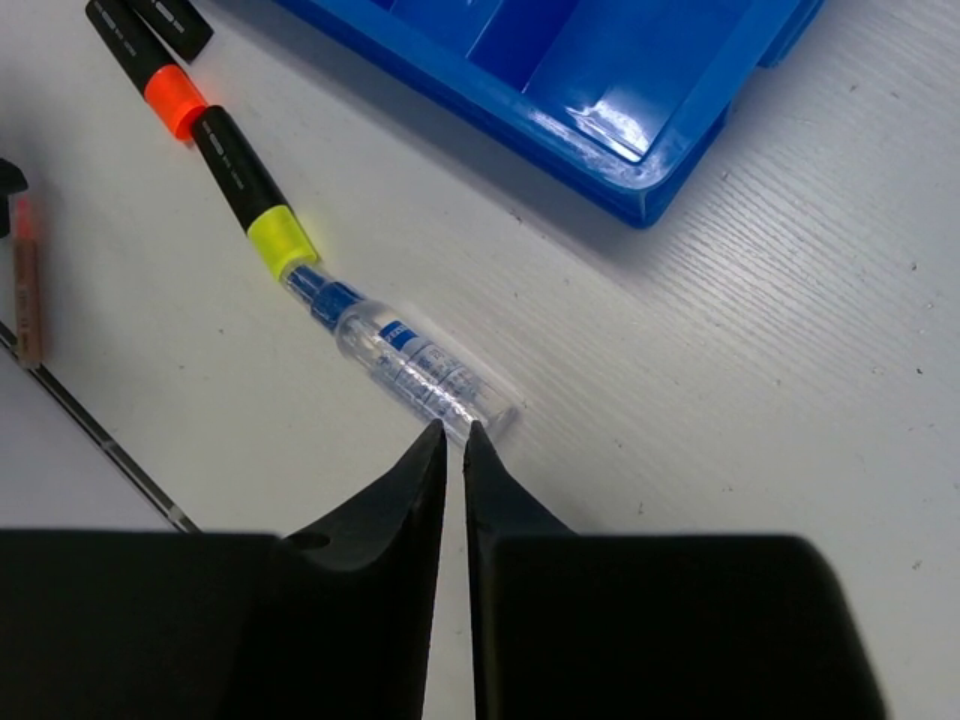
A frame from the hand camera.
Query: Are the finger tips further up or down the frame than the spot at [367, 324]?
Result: down
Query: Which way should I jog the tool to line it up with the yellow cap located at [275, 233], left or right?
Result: left
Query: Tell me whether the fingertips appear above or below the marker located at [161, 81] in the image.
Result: below
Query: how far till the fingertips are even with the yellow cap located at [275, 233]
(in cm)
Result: 15.9 centimeters
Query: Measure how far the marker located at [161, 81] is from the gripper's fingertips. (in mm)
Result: 292 millimeters
